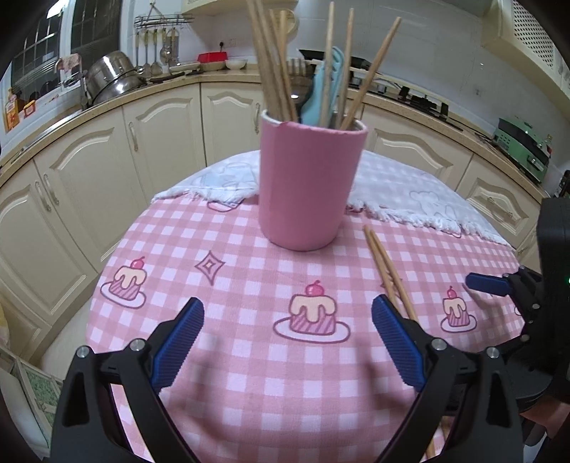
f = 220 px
1. ok so the white fringed towel at column 410, row 192 and the light blue utensil at column 315, row 105, which one is further away from the camera in this shot
white fringed towel
2. ok so the pink checked tablecloth at column 249, row 285 and point column 193, row 156, which one is further away from the camera in this shot
point column 193, row 156
3. ok so point column 188, row 121 and point column 321, row 144, which one is further away from the camera in this shot
point column 188, row 121
4. ok so the pink cup at column 303, row 185 and point column 280, row 215, which one is further away from the camera in this shot
point column 280, row 215
5. ok so point column 405, row 375 and point column 254, row 168, which one is further away from the camera in this shot
point column 254, row 168
6. Compute the norm of the vector from the white fringed towel at column 410, row 192 to the light blue utensil at column 315, row 105. Use mm.
205
